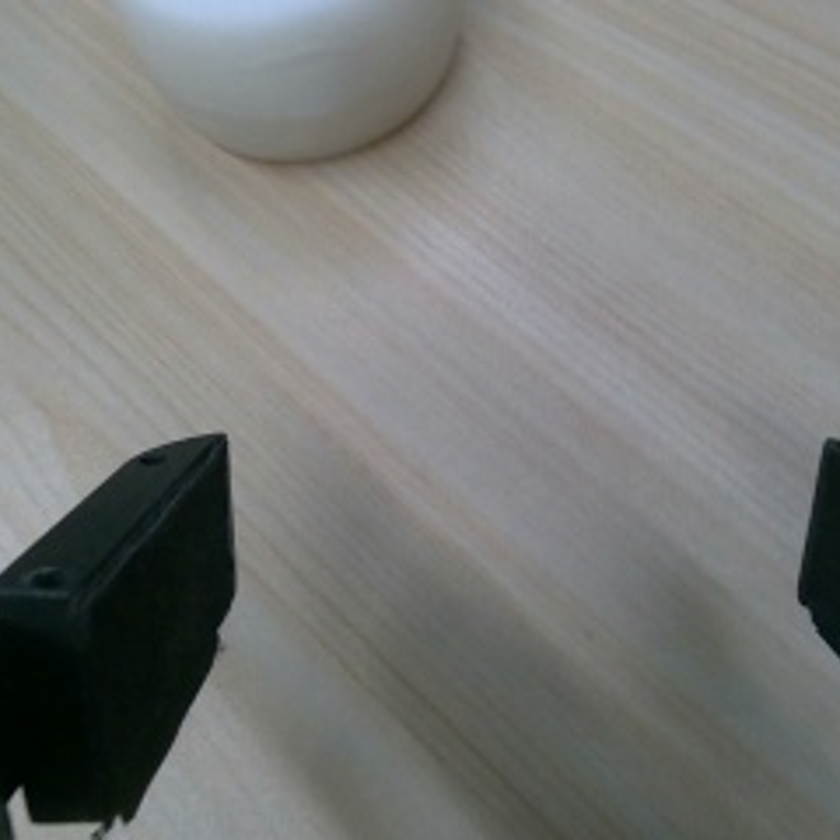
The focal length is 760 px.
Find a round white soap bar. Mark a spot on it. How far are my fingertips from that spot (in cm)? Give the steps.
Where the fingertips would meet: pixel (503, 463), depth ≈ 11.2 cm
Round white soap bar: pixel (299, 78), depth ≈ 13.3 cm
Forward = object depth - fingertip depth = 13.3 - 11.2 = 2.1 cm
Right of the fingertips ≈ -3.4 cm
Down from the fingertips ≈ -6.6 cm
Distance = √(forward² + right² + down²) = √(2.1² + (-3.4)² + (-6.6)²) = 7.7 cm
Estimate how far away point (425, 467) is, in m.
0.13
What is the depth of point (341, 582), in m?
0.13
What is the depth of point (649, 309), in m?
0.14
